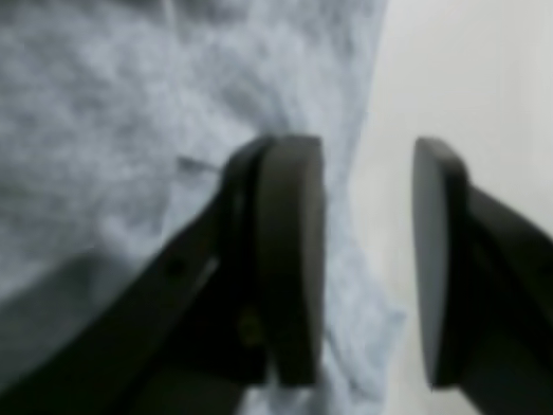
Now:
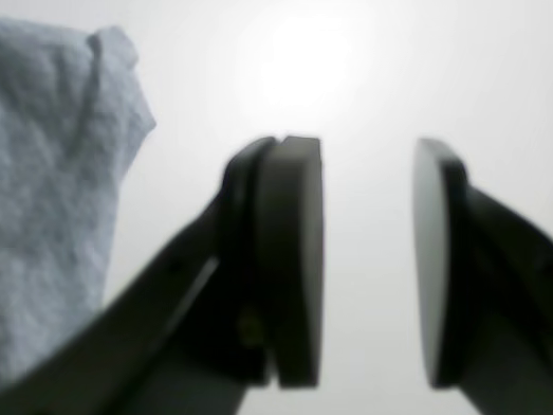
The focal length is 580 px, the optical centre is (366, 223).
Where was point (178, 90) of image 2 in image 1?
out of view
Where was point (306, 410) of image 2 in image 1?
hidden
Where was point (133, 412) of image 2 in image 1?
on the gripper
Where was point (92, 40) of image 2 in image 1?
out of view
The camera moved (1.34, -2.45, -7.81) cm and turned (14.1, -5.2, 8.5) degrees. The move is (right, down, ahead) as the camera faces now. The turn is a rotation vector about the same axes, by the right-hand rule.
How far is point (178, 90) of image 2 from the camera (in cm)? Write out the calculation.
Match in image 1: out of view, so can't triangulate
Depth ≈ 23.2 cm
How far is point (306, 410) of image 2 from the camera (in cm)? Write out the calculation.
Match in image 1: hidden, so can't triangulate
Depth ≈ 24.1 cm
